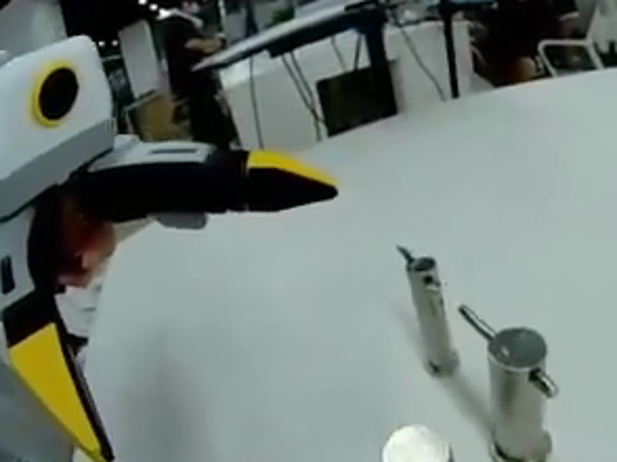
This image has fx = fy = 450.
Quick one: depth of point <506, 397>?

approx. 0.12 metres

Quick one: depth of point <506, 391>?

approx. 0.12 metres

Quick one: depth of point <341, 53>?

approx. 1.94 metres

